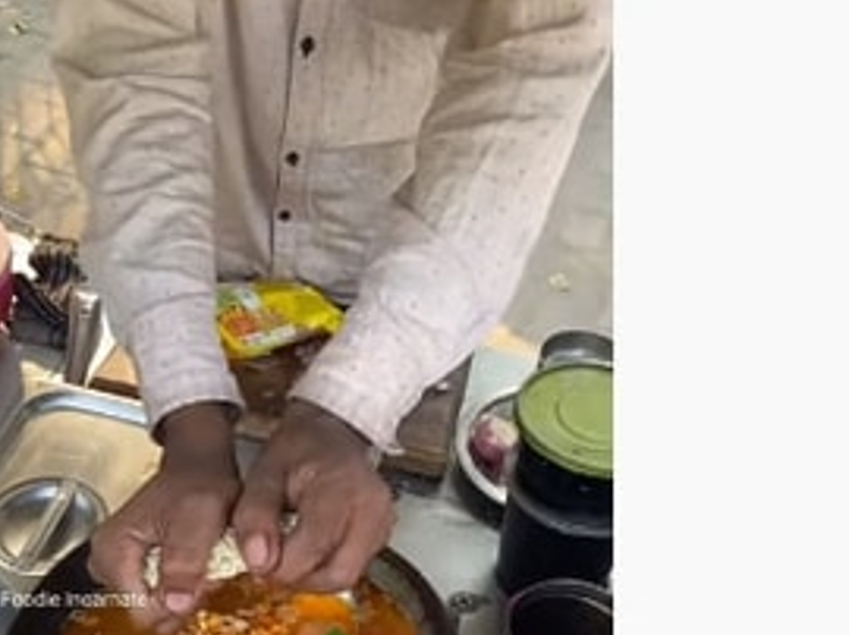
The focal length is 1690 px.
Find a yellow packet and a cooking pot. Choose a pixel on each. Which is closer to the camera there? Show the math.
Yellow packet: at (271, 315), depth ≈ 153.4 cm
Cooking pot: at (80, 583), depth ≈ 138.5 cm
Compare the depths: 138.5 < 153.4
Closer: cooking pot
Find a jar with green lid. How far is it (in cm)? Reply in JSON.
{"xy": [567, 438], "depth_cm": 134.3}
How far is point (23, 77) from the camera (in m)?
1.40
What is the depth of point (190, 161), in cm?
141.2
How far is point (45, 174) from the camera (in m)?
1.46
